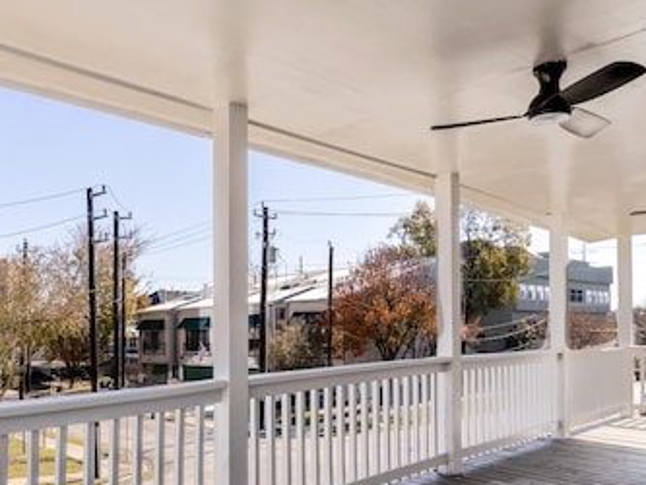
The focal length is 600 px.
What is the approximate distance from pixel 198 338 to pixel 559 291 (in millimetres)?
3735

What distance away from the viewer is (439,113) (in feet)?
11.8

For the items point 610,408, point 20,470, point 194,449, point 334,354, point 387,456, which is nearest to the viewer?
point 194,449

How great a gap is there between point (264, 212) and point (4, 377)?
718 cm

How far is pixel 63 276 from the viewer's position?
20.0ft

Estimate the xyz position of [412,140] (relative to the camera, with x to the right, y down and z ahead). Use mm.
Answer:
(540, -632, 4073)

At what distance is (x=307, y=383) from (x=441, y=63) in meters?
1.90

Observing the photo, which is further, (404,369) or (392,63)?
(404,369)

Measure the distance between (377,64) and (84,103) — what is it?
1.44m

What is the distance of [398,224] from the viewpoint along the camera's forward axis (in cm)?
1505

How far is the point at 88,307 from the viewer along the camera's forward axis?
236 inches

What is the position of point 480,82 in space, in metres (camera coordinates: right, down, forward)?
(0.73, -0.76, 3.18)

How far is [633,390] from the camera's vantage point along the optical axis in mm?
7623

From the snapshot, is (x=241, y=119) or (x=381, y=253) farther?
(x=381, y=253)

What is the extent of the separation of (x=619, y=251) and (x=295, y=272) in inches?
248

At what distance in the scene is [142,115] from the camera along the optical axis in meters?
3.25

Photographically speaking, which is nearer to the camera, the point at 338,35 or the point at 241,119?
the point at 338,35

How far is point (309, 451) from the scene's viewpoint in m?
3.72

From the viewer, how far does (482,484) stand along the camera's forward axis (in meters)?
4.47

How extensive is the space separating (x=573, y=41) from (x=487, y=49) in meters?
0.33

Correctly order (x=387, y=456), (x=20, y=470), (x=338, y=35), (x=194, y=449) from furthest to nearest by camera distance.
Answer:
(x=20, y=470)
(x=387, y=456)
(x=194, y=449)
(x=338, y=35)

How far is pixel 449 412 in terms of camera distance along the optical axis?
4754 millimetres

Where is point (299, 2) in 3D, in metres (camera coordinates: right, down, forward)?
(-0.10, -0.85, 2.29)
